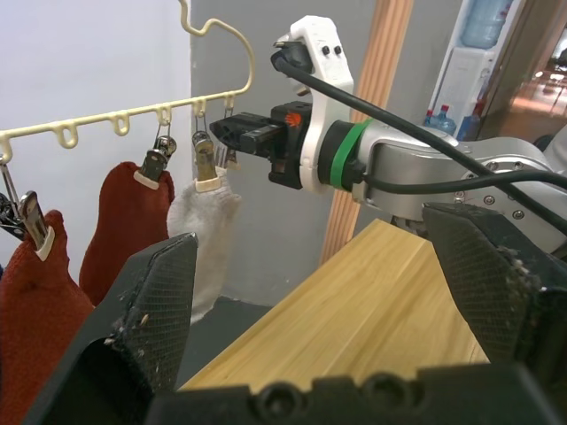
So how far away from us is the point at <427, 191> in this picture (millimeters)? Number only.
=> 181
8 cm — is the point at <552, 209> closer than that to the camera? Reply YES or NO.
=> NO.
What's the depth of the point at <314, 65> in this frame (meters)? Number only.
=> 0.211
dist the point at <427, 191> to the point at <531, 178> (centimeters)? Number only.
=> 4.5
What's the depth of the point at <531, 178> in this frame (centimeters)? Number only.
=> 14.9
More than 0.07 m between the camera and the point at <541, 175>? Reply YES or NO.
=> YES.
